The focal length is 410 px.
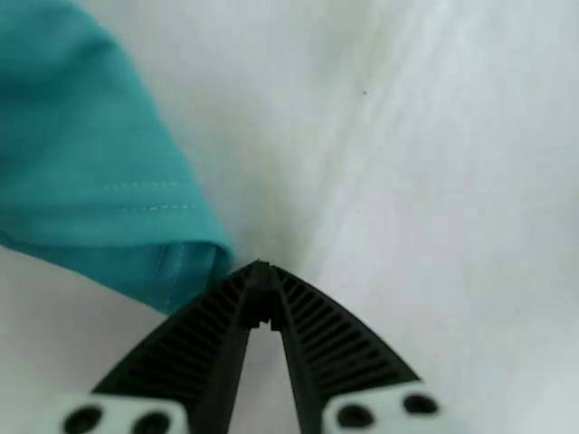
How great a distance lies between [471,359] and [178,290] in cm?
9.7

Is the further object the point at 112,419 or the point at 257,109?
the point at 257,109

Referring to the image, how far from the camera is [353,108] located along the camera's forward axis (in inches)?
4.66

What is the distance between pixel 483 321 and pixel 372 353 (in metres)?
0.06

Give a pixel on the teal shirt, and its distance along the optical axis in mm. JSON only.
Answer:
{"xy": [91, 172], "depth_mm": 112}

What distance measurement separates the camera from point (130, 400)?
0.248 ft

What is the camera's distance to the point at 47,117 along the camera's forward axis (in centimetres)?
11.2

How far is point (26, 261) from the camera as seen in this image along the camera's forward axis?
131 millimetres

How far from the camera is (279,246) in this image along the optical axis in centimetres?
13.2

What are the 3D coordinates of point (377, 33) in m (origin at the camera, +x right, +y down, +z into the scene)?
(0.024, -0.051, 0.114)

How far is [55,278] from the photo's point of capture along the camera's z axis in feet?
0.44

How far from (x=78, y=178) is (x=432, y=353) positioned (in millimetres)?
120

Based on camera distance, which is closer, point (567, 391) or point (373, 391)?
point (373, 391)

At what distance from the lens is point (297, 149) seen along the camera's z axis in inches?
4.74

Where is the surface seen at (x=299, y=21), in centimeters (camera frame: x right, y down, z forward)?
(0.3, -5.5, 11.4)

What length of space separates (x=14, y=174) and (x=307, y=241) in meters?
0.08

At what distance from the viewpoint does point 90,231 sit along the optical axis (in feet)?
0.37

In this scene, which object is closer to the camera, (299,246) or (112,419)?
(112,419)
